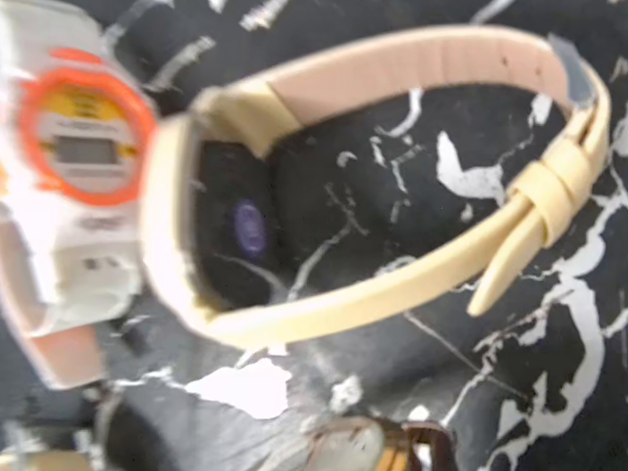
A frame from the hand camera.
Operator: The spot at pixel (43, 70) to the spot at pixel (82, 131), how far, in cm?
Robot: 1.1 centimetres
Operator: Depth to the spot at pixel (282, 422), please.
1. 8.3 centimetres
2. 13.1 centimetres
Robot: 2
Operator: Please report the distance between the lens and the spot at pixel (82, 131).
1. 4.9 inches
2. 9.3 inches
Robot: 1
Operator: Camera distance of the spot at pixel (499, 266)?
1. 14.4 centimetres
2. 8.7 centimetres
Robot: 2
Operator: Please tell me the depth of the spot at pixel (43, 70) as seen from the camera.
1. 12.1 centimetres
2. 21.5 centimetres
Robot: 1
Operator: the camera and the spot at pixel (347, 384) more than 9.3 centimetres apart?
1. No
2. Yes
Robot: 2
